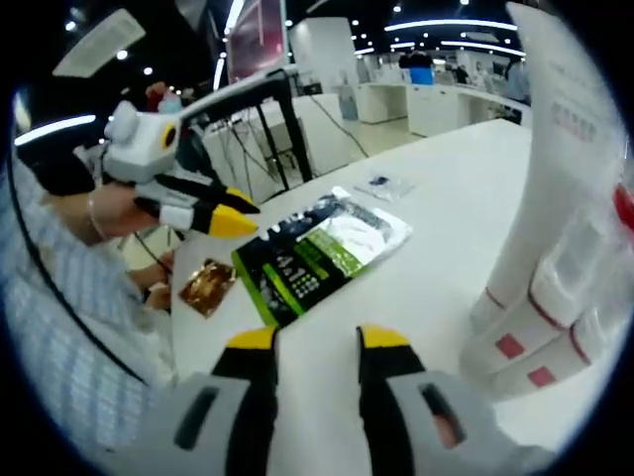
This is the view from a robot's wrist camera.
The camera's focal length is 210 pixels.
From the camera's viewpoint, the closer of the spot at pixel (217, 161) and the spot at pixel (405, 249) is the spot at pixel (405, 249).
Looking through the camera, the spot at pixel (451, 307) is about 12.7 centimetres away.
A string stretched from the spot at pixel (334, 235) to the spot at pixel (395, 347) would measure 14.2 centimetres.
The camera depth at the spot at pixel (395, 347) is 8.1 centimetres.
Seen from the camera, of the spot at pixel (370, 274) and the spot at pixel (342, 141) the further one is the spot at pixel (342, 141).
The distance of the spot at pixel (451, 307) from the spot at pixel (405, 249) is about 6.9 centimetres.
From the lens, the spot at pixel (334, 235) is about 21.2 centimetres away.
